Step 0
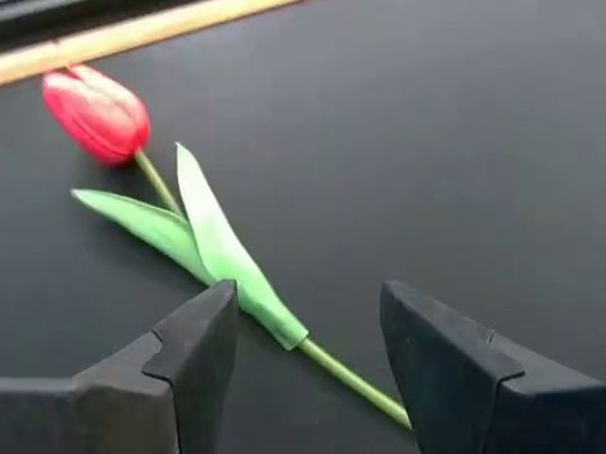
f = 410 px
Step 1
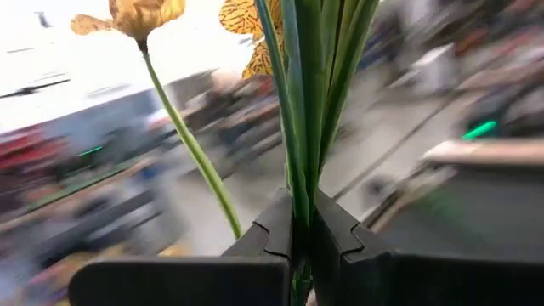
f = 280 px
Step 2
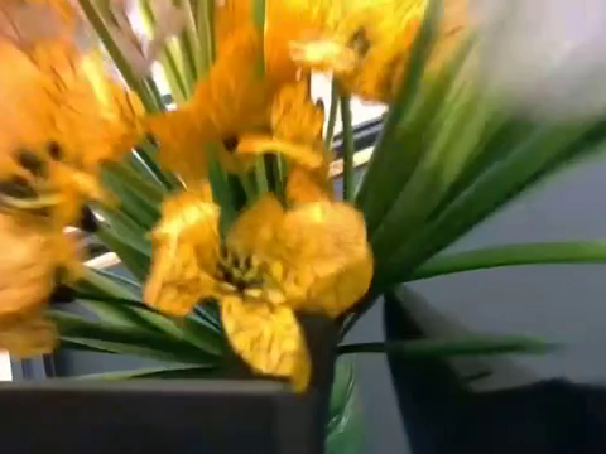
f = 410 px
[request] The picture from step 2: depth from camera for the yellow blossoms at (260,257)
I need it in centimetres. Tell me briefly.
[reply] 8.6 centimetres or so.
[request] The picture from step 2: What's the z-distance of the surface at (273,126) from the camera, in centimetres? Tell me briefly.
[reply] About 9.4 centimetres.
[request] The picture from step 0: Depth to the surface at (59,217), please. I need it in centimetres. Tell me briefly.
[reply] The depth is 17.5 centimetres.
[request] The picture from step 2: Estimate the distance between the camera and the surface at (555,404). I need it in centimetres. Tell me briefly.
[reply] Around 3.8 centimetres.
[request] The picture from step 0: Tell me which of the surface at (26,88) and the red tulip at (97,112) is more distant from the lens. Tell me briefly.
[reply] The farther one is the surface at (26,88).
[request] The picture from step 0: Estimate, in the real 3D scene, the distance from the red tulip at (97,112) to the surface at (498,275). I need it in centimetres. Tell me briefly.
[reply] Estimated: 18.7 centimetres.
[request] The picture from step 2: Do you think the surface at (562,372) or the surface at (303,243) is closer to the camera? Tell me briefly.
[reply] The surface at (303,243), I think.
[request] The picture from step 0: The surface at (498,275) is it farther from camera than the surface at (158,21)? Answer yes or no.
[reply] No
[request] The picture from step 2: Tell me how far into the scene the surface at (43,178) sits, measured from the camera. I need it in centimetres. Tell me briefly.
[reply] Maybe 9.2 centimetres.
